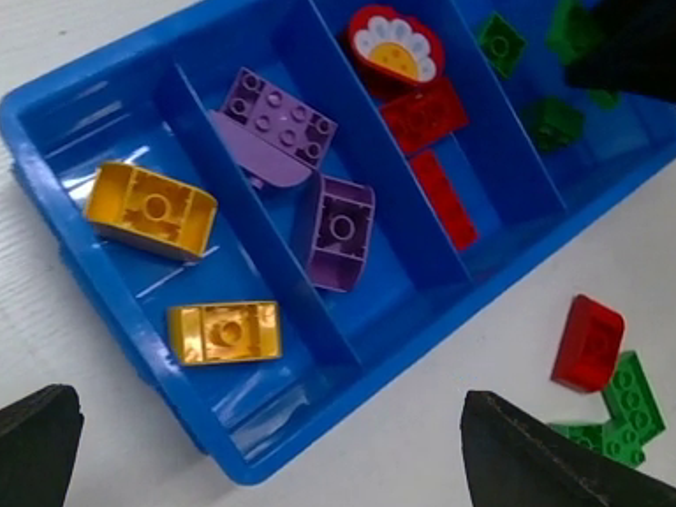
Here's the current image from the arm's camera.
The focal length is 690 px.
the green brick at <502, 46> side relative to gripper (left/right) - Right.
the purple rectangular brick at <337, 210> horizontal offset from tool tip - Right 1.2 inches.
axial distance tip to the purple rectangular brick at <337, 210> - 8.4 inches.
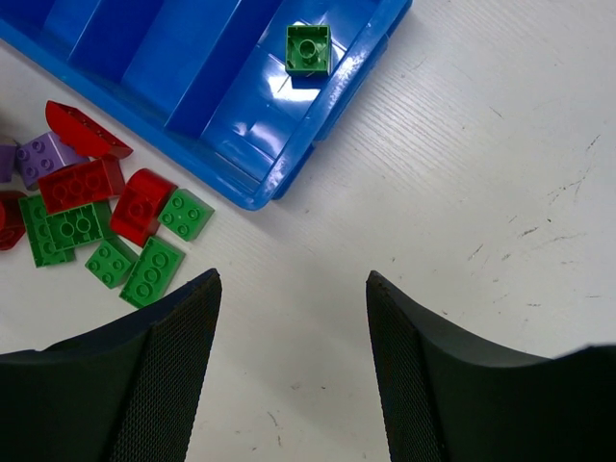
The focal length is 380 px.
the small square green brick at <110, 264> side relative to gripper (left/right) - Left.
the green lego at <185, 214> horizontal offset from tool tip - Left 3.7 inches.
axial distance tip to the blue tray at <223, 81> - 7.6 inches.
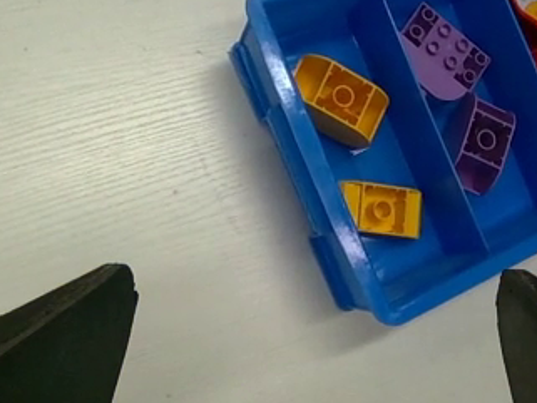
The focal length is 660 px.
the purple rectangular brick at <450, 64> side relative to gripper (left/right) - Right.
axial distance tip to the purple rectangular brick at <450, 64> - 11.1 inches.
